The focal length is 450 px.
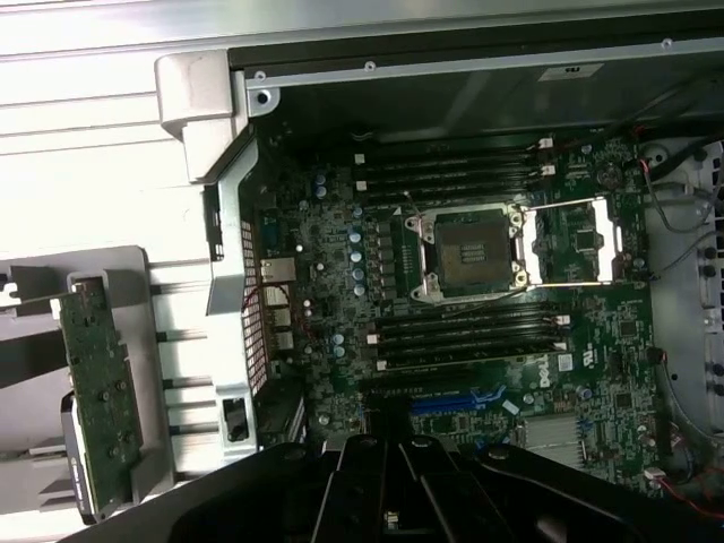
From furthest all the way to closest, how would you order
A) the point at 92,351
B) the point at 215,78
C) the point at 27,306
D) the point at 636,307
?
1. the point at 636,307
2. the point at 27,306
3. the point at 92,351
4. the point at 215,78

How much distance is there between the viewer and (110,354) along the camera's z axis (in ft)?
1.061

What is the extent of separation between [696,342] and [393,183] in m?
0.287

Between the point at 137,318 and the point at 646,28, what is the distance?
384 mm

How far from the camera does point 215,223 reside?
8.47 inches

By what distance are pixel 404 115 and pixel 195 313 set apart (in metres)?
0.227

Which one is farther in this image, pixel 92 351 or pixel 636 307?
pixel 636 307

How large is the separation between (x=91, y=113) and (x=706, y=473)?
0.583 meters

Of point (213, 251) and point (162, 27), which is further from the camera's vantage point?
point (162, 27)

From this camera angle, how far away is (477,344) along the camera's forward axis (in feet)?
1.151

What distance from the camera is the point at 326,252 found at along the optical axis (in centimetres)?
34.8

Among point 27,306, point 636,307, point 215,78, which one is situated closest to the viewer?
point 215,78

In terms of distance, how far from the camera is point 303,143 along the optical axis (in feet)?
1.064

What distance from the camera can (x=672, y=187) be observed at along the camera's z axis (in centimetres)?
36.8

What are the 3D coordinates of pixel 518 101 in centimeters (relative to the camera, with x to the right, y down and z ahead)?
(10.0, -11.2, 28.2)

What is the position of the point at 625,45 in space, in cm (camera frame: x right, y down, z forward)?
(12.4, -10.9, 20.7)

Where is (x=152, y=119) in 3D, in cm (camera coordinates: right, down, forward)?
(-17.1, -13.0, 36.3)

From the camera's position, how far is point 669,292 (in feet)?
1.193

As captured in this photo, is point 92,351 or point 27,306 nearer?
point 92,351

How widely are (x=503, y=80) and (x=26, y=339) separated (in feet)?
1.158

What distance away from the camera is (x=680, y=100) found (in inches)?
11.59

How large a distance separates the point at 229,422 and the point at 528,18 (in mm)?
369

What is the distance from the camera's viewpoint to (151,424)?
364 millimetres
